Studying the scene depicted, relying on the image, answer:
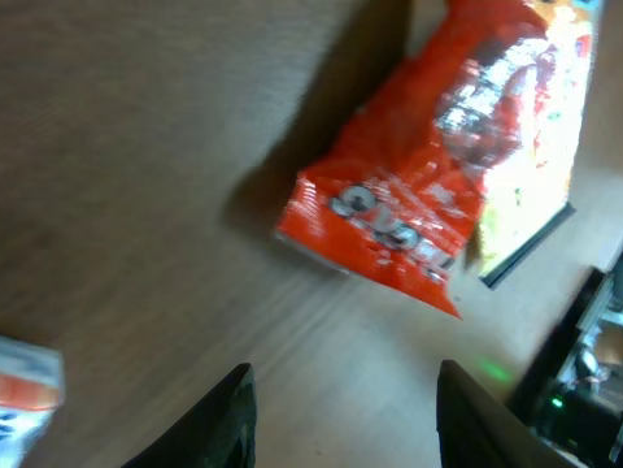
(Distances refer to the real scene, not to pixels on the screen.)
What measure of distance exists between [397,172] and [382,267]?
0.045m

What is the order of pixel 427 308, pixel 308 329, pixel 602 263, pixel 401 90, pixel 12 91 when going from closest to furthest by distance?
1. pixel 12 91
2. pixel 401 90
3. pixel 308 329
4. pixel 427 308
5. pixel 602 263

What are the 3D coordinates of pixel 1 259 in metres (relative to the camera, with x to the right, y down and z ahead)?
(-0.091, 0.008, 0.132)

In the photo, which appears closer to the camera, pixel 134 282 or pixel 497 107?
pixel 134 282

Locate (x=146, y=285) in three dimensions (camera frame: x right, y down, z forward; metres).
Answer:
(-0.060, 0.019, 0.161)

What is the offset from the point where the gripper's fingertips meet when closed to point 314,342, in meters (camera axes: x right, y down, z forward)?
(-0.006, 0.024, 0.130)

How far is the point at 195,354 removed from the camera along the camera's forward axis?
181mm

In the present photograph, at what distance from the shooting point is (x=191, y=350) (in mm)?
180

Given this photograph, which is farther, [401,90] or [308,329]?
[308,329]

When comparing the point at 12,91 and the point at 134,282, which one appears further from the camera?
the point at 134,282

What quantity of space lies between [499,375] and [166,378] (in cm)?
34.2

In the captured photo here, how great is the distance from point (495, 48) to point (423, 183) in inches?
2.79

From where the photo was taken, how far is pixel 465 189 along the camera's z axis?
18.9cm

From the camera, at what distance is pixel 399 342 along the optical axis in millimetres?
275

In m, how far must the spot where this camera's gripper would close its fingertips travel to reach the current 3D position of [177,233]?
0.096

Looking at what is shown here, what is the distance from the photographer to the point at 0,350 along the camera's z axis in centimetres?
12.9

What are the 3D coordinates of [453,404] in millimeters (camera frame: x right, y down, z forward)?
(27, 33, 78)

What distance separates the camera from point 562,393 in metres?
0.435

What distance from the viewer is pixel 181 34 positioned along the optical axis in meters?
0.146

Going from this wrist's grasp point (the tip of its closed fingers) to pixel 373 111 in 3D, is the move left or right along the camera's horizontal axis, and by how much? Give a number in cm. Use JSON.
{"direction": "right", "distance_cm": 2.0}

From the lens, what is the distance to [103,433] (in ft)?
0.542

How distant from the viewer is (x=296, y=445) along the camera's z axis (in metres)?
0.236

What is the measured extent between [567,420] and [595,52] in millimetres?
371

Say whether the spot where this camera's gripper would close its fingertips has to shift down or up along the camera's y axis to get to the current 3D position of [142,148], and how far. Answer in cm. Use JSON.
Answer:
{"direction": "up", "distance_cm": 6.3}

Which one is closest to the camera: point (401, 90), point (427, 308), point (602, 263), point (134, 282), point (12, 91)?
point (12, 91)

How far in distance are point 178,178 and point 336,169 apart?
61 millimetres

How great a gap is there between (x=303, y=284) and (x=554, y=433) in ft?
1.291
